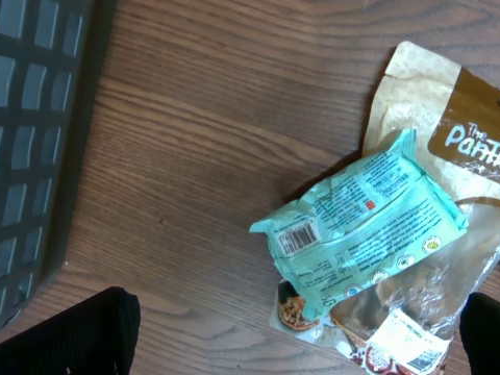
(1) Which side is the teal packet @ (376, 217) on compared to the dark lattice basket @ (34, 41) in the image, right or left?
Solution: right
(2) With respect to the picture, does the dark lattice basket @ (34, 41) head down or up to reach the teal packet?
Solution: down
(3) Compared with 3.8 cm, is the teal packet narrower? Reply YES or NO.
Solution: NO
